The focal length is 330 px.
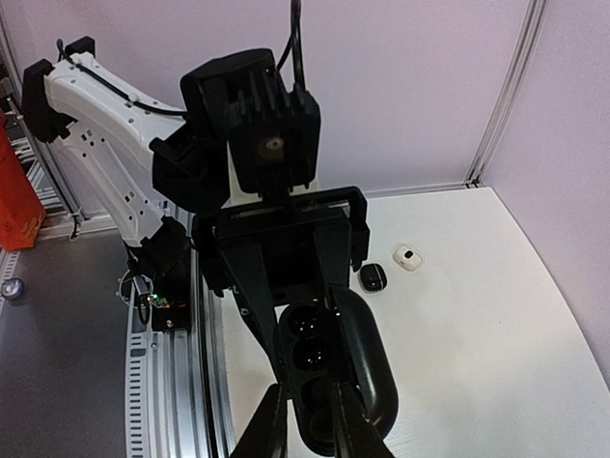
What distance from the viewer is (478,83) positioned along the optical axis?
62.5 cm

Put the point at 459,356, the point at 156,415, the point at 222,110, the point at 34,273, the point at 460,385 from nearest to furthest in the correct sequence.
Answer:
the point at 222,110, the point at 156,415, the point at 460,385, the point at 459,356, the point at 34,273

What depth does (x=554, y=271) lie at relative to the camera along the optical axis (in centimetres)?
59.1

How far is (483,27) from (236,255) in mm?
686

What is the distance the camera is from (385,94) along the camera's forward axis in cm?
61.4

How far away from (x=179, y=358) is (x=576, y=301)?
2.577 feet

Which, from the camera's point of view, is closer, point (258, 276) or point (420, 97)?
point (258, 276)

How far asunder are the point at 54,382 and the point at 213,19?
0.665 meters

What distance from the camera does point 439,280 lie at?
59.1 centimetres

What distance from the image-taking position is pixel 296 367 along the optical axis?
0.395ft

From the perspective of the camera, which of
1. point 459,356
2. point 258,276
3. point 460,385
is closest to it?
point 258,276

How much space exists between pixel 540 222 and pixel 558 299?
7.08 inches

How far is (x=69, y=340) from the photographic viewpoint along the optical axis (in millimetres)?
466

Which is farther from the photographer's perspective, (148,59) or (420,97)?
(420,97)

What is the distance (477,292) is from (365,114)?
42.2cm

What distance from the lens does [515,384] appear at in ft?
1.462

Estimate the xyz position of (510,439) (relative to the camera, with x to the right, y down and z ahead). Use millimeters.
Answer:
(330, 338, 383)

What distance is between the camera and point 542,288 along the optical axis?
0.576m

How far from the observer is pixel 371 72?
573 millimetres

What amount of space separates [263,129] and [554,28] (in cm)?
73.4

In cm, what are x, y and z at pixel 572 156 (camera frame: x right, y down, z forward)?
(54.3, -14.7, 50.2)

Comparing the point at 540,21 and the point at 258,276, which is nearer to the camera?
the point at 258,276

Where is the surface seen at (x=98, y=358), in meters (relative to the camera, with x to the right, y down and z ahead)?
(-0.350, 0.221, 0.454)
